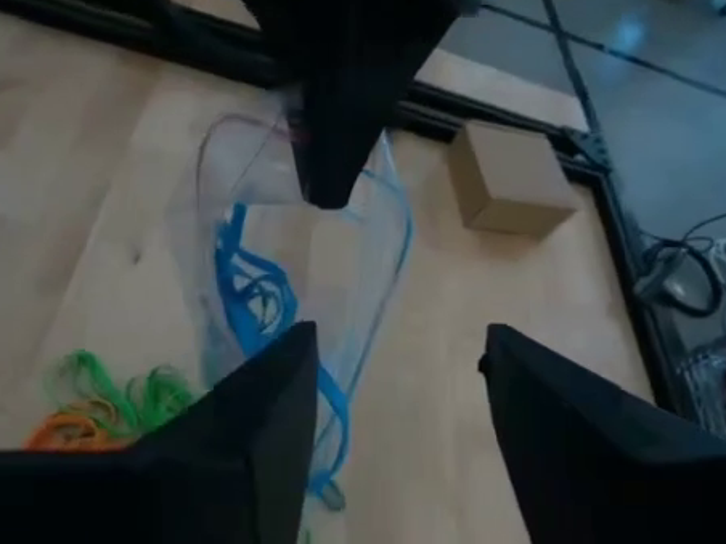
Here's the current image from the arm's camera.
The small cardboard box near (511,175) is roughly 5.1 inches across.
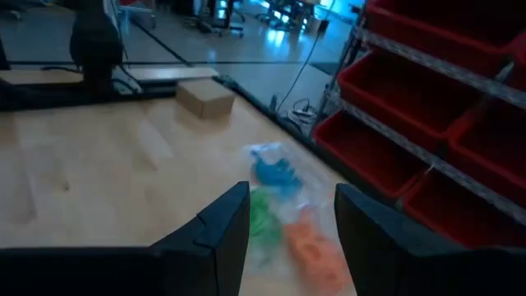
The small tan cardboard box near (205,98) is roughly 5.8 inches across.
